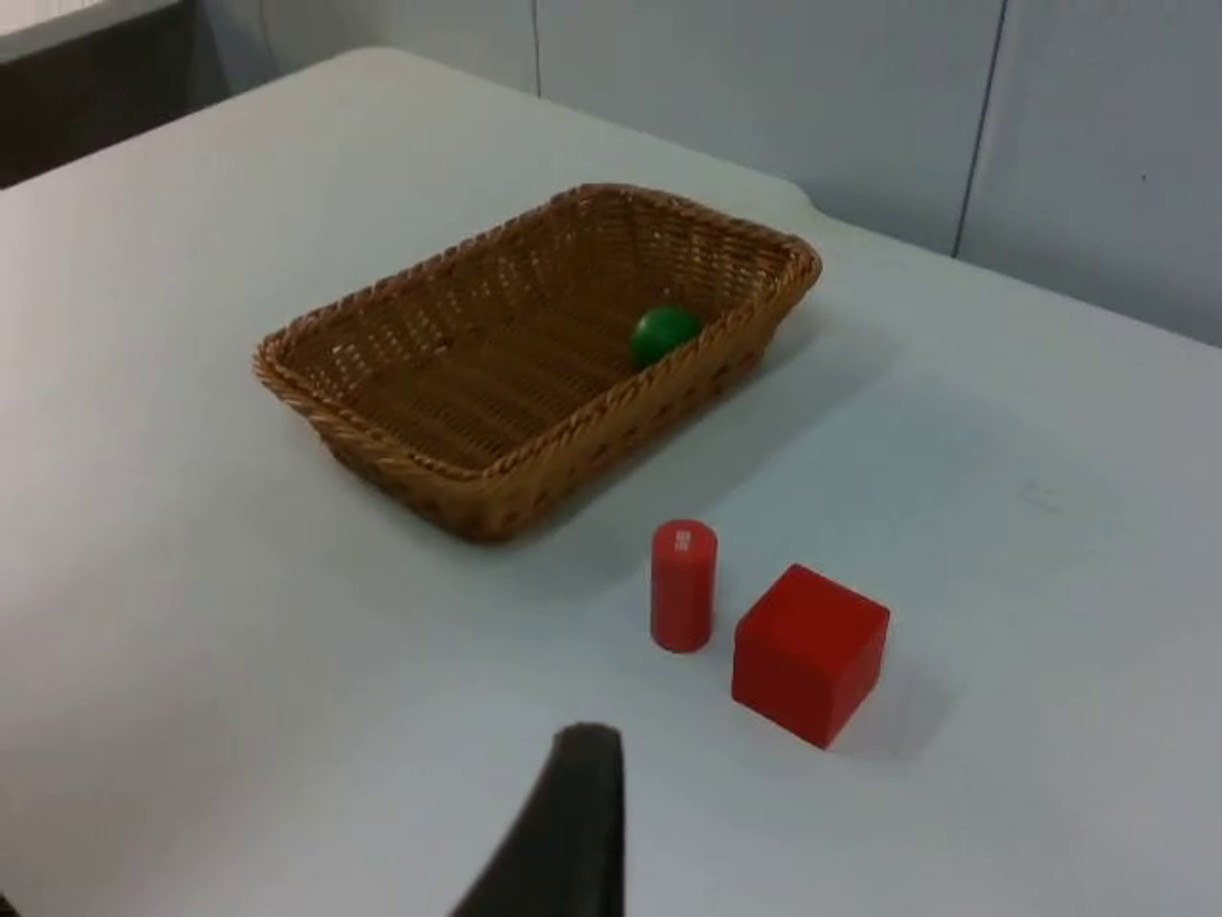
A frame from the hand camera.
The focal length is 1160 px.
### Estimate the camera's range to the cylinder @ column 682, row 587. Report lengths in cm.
about 51.0cm

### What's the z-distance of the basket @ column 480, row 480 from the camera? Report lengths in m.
about 0.534m

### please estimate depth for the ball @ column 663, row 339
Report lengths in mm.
about 651mm

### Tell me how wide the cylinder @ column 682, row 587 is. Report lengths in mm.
about 28mm

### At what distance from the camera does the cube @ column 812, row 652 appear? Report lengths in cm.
about 47.4cm

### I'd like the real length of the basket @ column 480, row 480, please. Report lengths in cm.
about 29.9cm

